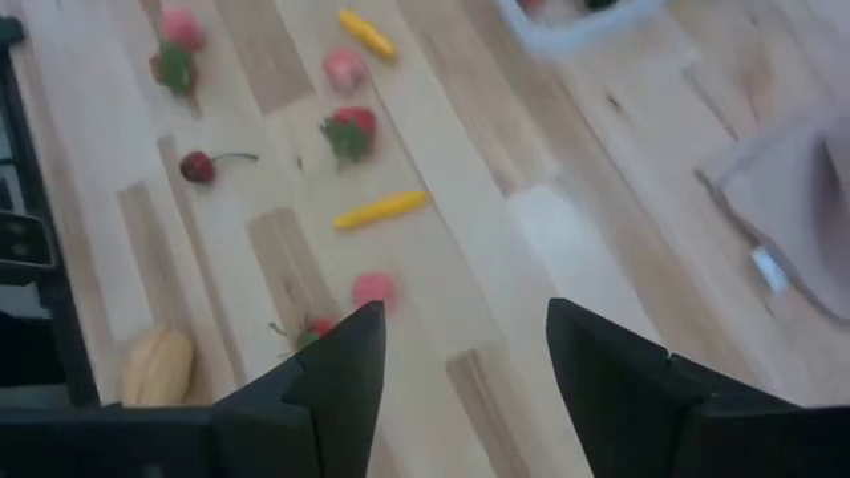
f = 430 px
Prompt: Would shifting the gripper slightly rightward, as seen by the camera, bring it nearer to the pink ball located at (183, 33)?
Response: No.

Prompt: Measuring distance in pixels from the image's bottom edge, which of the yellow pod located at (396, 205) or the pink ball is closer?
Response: The yellow pod.

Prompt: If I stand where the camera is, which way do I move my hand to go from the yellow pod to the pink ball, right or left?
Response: Left.

